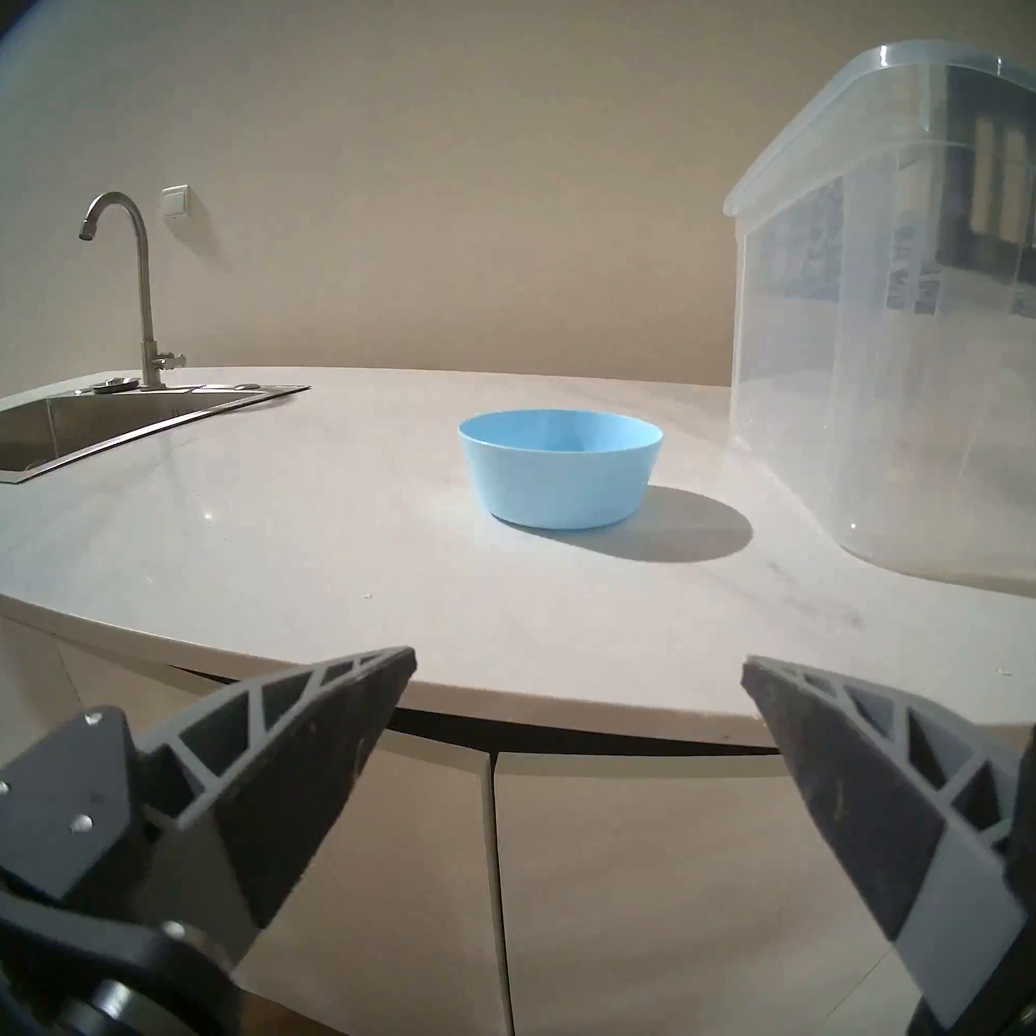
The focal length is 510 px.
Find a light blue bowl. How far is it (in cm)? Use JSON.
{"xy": [548, 469], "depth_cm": 24.6}
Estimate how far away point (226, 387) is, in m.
0.68
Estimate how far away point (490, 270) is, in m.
1.08
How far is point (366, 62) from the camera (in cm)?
90.0
